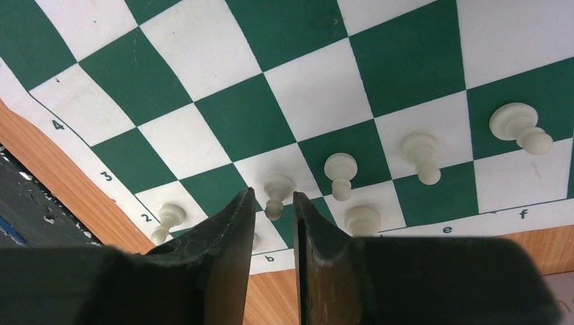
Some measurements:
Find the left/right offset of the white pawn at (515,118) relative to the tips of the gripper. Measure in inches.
right by 3.9 in
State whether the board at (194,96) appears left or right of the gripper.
left
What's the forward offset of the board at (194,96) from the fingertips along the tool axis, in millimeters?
about 26 mm
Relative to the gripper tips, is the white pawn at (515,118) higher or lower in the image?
higher
